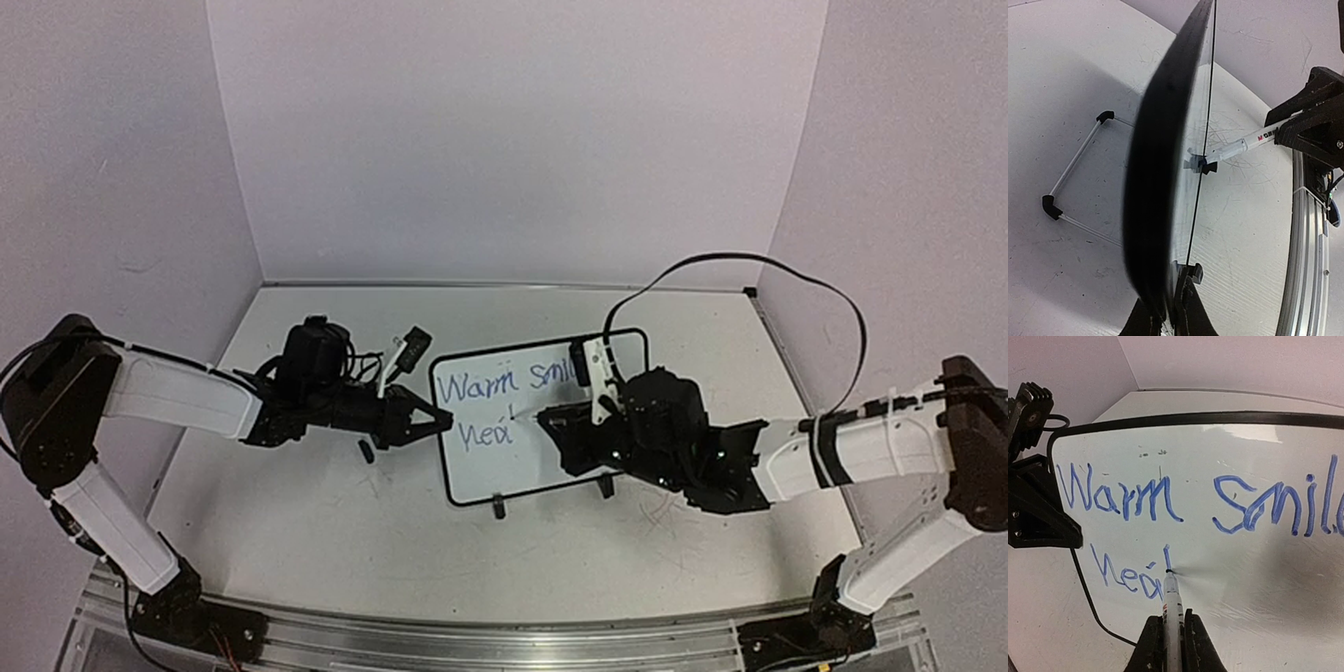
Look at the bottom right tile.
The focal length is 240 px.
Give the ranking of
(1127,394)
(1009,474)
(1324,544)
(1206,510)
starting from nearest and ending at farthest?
1. (1324,544)
2. (1206,510)
3. (1009,474)
4. (1127,394)

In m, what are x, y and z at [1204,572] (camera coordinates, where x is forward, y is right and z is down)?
(0.140, 0.017, 0.041)

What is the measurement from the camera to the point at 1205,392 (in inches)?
22.85

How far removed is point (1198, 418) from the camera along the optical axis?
0.352 feet

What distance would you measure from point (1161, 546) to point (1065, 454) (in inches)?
3.67

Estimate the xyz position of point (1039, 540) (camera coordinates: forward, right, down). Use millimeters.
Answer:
(186, -119, 31)

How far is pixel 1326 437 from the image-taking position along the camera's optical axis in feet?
0.276

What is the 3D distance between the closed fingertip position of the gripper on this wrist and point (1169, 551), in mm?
58

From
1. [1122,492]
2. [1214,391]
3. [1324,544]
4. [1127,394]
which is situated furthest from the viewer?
[1127,394]

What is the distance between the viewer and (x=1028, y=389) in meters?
0.139

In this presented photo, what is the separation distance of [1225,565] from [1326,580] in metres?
0.057

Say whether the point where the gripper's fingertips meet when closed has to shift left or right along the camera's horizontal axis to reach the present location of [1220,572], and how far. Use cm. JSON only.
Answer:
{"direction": "right", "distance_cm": 2.5}

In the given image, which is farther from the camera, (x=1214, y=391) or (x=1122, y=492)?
(x=1214, y=391)

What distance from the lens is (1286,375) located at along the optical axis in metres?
0.460

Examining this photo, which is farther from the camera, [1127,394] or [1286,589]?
[1127,394]

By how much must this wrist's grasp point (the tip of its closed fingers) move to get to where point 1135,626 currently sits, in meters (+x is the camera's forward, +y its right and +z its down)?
(0.106, -0.037, 0.060)

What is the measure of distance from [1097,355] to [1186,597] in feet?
2.432

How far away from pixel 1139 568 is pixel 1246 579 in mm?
76

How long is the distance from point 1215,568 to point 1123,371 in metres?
0.782

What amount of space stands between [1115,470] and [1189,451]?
50mm

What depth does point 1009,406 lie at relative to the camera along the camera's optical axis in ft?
0.459

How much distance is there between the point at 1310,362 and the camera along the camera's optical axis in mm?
402

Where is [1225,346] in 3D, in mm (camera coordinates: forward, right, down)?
(490, 120, -381)

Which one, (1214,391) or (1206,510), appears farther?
(1214,391)

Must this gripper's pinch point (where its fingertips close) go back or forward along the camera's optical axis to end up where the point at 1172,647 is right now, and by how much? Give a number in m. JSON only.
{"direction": "back", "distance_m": 0.023}

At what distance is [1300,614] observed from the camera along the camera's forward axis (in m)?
0.120

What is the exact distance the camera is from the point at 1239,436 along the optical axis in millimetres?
102
